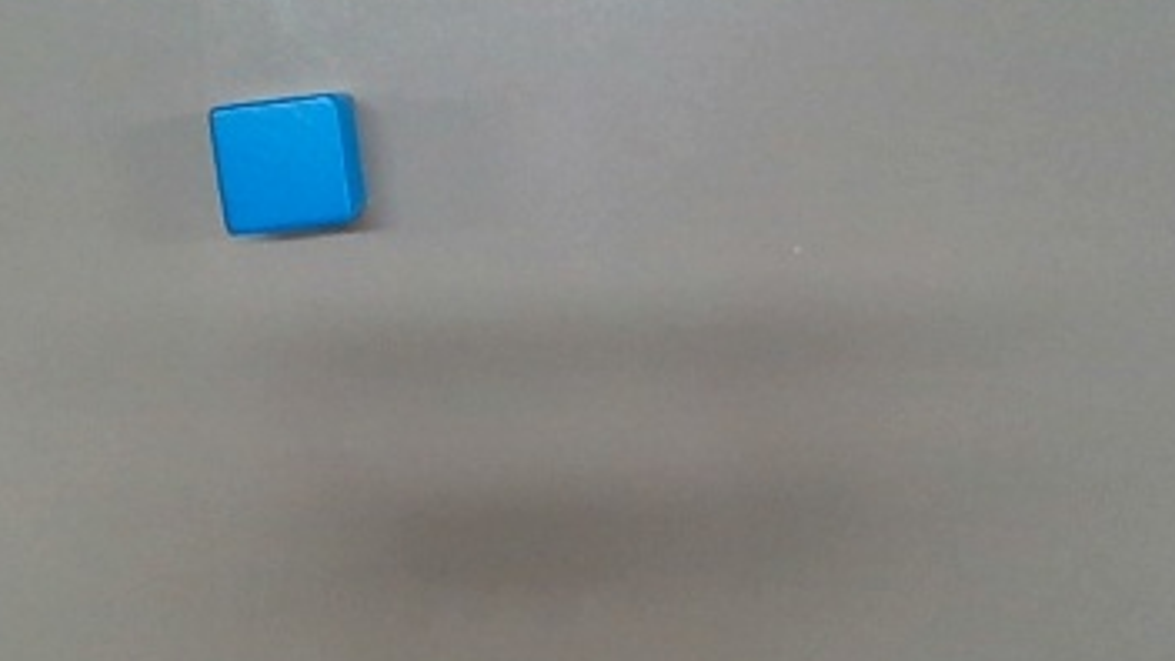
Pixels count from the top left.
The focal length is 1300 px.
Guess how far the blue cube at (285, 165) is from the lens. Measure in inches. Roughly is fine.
20 inches
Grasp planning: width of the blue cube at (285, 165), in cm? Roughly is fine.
6 centimeters
